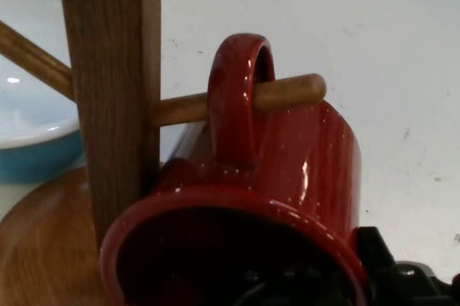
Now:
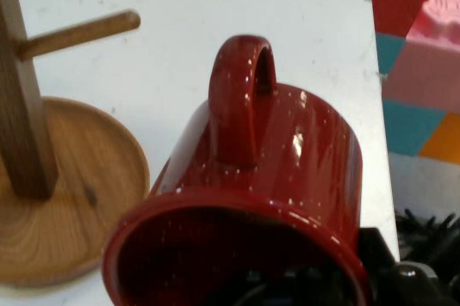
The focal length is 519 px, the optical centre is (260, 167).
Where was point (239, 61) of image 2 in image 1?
moved
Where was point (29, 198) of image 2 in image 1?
hidden
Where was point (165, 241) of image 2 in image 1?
moved
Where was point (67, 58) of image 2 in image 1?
hidden
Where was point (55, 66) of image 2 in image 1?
hidden
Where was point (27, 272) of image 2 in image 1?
out of view
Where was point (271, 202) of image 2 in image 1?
moved
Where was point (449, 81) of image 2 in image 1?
out of view
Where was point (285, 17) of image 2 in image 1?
[426, 92]
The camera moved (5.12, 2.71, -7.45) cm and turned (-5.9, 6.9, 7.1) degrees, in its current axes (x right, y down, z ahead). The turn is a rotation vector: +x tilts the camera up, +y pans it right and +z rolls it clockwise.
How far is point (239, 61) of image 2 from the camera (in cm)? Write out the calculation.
Match in image 1: it moved, so can't triangulate
Depth ≈ 14.3 cm
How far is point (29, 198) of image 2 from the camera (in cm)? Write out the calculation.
Match in image 1: hidden, so can't triangulate
Depth ≈ 35.4 cm
